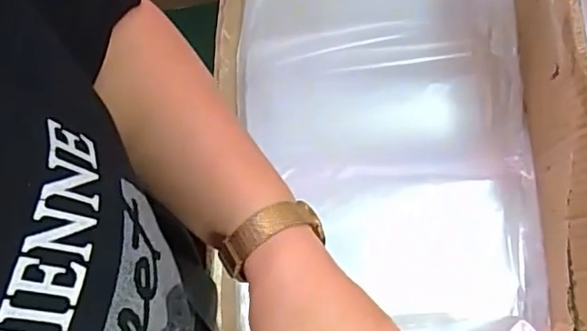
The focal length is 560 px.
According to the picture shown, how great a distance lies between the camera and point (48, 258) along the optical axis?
21.2 cm

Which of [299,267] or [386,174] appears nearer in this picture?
[299,267]

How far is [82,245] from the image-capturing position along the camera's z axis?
220mm

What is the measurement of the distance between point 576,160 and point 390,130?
0.175 metres

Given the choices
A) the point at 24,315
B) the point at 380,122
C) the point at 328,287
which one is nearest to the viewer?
the point at 24,315

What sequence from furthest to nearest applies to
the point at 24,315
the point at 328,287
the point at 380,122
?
the point at 380,122 → the point at 328,287 → the point at 24,315

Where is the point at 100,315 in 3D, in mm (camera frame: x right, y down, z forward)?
(-71, 55, 224)

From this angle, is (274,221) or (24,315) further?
(274,221)

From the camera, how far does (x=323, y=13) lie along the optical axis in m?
0.569

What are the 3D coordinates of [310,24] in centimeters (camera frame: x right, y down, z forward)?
(1.9, -14.8, 57.1)

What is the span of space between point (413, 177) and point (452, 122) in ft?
0.217

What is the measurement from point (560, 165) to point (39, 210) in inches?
15.12

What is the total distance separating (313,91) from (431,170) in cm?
14.1

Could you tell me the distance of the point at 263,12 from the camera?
0.580 metres

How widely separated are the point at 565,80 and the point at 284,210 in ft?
0.865

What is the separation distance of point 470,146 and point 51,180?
40.4 centimetres

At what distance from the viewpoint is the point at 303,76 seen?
562mm

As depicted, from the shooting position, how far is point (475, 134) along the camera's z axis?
52.6 cm

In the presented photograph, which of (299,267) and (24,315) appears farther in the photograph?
(299,267)

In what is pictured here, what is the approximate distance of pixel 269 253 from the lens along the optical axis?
285 mm

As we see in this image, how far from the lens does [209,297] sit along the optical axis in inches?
15.98

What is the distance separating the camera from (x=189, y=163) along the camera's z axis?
0.323m

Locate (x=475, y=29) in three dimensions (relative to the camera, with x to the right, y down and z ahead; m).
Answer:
(0.189, -0.140, 0.548)
